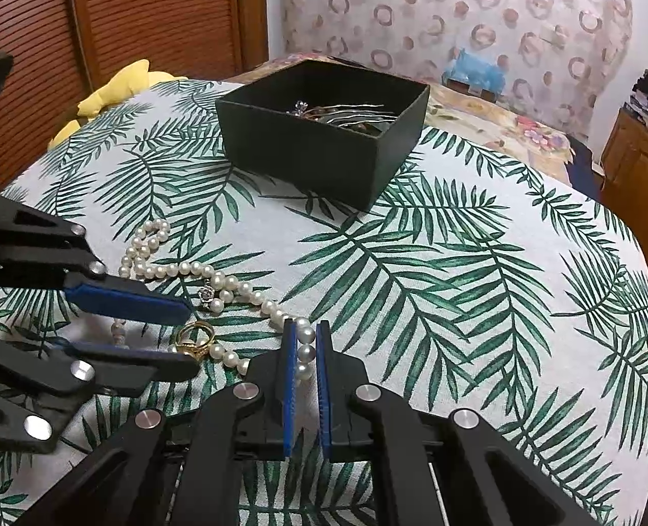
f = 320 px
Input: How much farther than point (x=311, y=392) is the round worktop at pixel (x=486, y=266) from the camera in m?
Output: 0.049m
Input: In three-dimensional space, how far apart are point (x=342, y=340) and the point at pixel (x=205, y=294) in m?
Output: 0.076m
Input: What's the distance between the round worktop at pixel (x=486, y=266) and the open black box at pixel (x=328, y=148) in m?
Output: 0.122m
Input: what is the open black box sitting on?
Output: it's on the table covered with a green and white leaf-print cloth.
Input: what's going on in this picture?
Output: two black robot grippers with blue pads are reaching over a table with a leaf-print cloth, where one is at a string of pearls near an open box.
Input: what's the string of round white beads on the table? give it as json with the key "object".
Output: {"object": "pearl necklace"}
